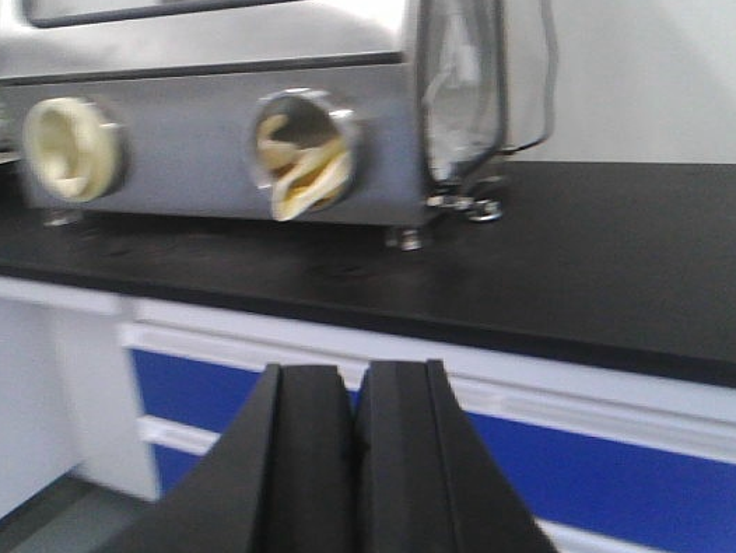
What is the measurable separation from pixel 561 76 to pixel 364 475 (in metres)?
1.239

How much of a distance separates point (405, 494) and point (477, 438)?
0.018m

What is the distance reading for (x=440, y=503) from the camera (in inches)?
3.37

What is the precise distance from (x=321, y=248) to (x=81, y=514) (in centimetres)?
111.9

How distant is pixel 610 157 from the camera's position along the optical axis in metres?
1.230

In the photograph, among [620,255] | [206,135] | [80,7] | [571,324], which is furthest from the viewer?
[80,7]

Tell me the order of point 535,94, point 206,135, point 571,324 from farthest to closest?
point 535,94 → point 206,135 → point 571,324

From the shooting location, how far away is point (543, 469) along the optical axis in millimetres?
680

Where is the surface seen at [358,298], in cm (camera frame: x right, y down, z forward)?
(-1.0, 2.3, 71.8)

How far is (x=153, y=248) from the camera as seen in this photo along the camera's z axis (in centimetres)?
93.9

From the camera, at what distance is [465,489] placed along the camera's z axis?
8.8 centimetres

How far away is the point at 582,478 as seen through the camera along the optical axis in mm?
663

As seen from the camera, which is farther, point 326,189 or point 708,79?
point 708,79

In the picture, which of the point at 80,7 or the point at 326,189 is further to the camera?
the point at 80,7

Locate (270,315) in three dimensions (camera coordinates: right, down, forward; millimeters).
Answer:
(-105, 42, 747)

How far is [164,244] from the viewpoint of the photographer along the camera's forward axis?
94.9 centimetres

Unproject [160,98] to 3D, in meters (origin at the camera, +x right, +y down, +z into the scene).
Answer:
(-0.278, -0.238, 0.908)

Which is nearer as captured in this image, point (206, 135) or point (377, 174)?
point (377, 174)

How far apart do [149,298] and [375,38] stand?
40.5 cm

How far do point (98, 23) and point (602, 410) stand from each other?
788mm

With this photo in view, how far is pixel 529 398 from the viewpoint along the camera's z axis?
655mm

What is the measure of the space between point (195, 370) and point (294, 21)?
0.439 metres

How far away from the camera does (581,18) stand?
1.171 m
